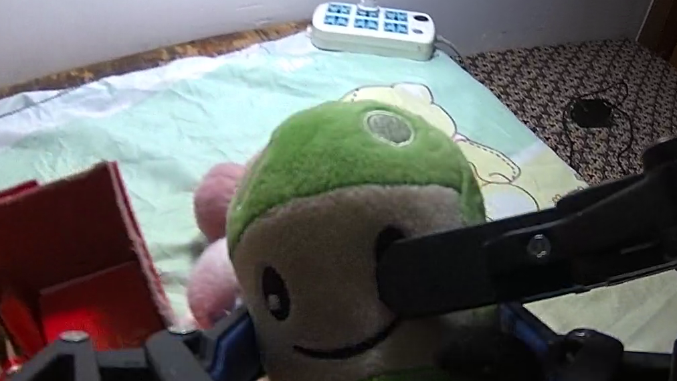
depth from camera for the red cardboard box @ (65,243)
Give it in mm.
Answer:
275
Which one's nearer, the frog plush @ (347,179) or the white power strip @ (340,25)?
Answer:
frog plush
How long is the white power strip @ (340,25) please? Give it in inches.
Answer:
6.7
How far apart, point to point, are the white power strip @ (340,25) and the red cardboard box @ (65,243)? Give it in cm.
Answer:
48.2
